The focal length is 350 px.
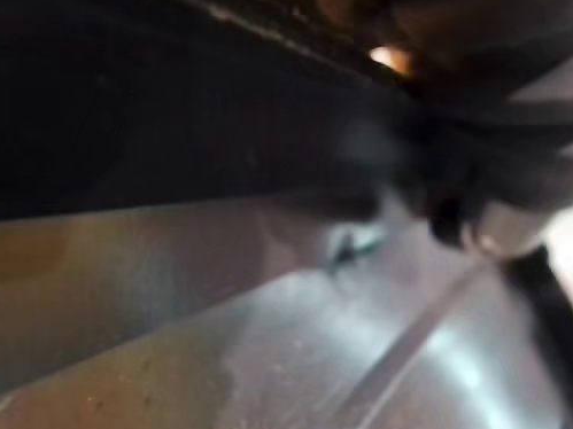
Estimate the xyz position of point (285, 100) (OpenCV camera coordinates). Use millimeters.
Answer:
(0, -22, 68)

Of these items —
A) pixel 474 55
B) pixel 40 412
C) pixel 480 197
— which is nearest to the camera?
pixel 40 412

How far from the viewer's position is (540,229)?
3.35 inches

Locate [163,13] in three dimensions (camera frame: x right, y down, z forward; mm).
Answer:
(-17, -28, 50)

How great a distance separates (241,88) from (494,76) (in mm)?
44

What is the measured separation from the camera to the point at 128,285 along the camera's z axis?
0.047 m

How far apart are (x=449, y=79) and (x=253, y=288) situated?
5.5 centimetres

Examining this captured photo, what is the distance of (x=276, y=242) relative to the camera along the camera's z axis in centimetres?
6.7

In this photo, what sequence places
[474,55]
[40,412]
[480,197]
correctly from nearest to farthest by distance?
1. [40,412]
2. [474,55]
3. [480,197]

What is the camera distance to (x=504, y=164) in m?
0.076

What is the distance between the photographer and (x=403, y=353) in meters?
0.081

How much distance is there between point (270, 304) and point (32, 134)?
0.043 meters

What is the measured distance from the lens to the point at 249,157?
0.214 feet

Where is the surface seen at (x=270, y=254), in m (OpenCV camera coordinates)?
(-0.003, 0.008, 0.065)

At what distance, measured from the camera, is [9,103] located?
0.041m

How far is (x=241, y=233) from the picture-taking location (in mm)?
62

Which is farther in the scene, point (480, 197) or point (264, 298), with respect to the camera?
point (480, 197)

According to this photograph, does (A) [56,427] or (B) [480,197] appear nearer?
(A) [56,427]

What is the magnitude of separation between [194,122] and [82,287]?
0.097 ft

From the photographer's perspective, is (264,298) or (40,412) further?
(264,298)

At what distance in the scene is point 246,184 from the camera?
0.066 metres

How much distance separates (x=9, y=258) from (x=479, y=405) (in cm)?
11.2
